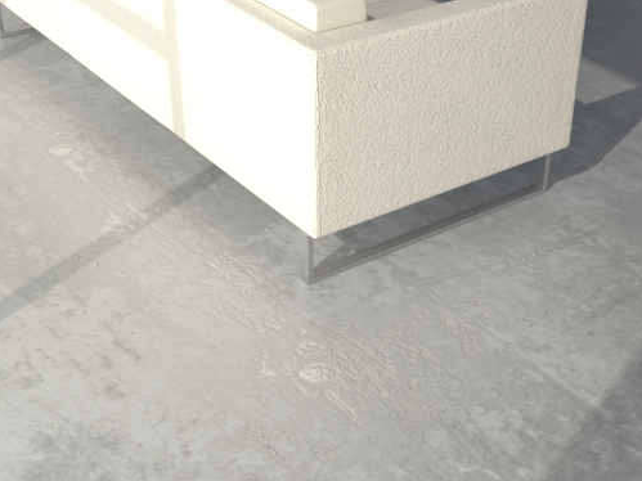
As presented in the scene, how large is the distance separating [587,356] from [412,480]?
545mm

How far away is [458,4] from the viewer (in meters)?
2.53

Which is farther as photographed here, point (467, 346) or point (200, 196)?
point (200, 196)

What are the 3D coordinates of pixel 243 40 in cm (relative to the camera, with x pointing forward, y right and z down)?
(250, -16, -43)

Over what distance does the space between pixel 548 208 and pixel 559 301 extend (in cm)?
43

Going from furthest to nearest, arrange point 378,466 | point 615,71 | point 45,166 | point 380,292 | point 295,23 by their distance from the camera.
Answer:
point 615,71
point 45,166
point 380,292
point 295,23
point 378,466

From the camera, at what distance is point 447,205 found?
296 centimetres

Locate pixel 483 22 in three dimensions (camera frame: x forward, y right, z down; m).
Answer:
(2.53, 0.36, -0.48)

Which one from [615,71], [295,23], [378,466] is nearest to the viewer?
[378,466]

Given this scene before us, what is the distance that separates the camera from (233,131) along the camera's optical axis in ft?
8.79

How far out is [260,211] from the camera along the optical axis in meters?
2.93

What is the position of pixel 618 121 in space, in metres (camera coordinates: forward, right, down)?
(3.39, 0.90, -0.36)

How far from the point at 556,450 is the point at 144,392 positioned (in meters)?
0.83

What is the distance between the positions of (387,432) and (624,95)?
1777 mm

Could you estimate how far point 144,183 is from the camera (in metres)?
3.05

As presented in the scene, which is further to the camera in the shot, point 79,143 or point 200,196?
point 79,143

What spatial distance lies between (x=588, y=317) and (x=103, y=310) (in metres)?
1.08

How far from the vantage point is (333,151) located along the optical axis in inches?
96.0

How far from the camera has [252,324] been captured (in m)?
2.52

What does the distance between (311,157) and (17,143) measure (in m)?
1.15

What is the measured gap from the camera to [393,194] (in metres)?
2.60

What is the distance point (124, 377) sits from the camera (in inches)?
93.3
